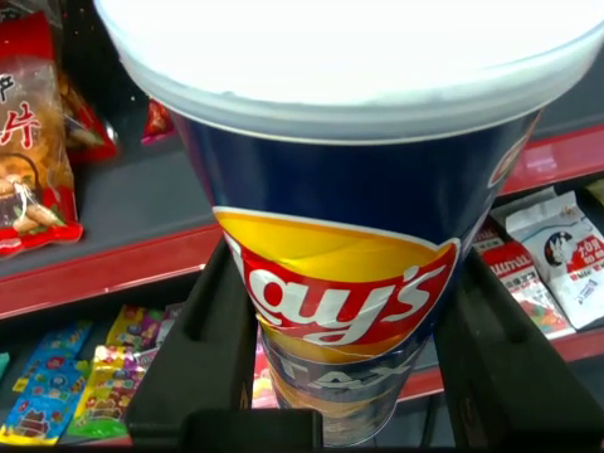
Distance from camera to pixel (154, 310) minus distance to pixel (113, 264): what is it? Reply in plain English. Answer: The range offset of pixel (154, 310) beyond pixel (113, 264) is 18.4 inches.
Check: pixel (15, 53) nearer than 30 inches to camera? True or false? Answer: True
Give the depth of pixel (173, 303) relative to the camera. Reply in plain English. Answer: The range from the camera to pixel (173, 303) is 33.3 inches.
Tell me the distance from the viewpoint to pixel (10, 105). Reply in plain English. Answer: From the viewpoint of this photo, pixel (10, 105) is 16.9 inches away.
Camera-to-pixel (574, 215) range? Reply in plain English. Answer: Along the camera's viewing axis, pixel (574, 215) is 27.9 inches out.
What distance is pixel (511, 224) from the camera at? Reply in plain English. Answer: The estimated depth of pixel (511, 224) from the camera is 28.2 inches.
